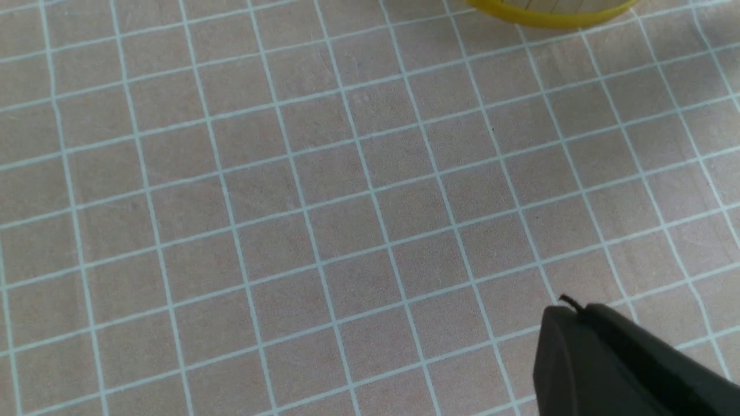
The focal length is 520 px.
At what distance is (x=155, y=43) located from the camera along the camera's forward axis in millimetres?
376

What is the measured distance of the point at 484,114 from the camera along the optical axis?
38.6 cm

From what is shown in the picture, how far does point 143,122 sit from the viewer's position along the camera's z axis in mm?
360

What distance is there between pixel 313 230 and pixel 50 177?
0.575 ft

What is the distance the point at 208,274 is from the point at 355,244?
0.097 m

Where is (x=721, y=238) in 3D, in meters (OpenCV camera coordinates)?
(0.250, 0.017, 0.378)

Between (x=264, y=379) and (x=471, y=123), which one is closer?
(x=264, y=379)

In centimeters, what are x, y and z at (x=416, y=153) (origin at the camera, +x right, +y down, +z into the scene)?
(3.0, -4.3, 37.3)

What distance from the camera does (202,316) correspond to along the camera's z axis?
329 millimetres

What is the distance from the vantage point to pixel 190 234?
0.342 metres

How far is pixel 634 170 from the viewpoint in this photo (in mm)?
386

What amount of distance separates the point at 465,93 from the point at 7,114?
318 mm

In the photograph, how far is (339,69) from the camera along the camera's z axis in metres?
0.385

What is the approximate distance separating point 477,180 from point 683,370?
28.5 cm

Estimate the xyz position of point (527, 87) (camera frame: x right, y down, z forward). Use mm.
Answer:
(116, -96, 396)

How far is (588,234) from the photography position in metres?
0.369

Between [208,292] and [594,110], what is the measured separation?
307 millimetres

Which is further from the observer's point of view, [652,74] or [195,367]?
[652,74]

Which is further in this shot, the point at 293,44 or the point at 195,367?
the point at 293,44

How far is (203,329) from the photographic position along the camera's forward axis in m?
0.327

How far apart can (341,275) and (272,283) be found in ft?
0.148
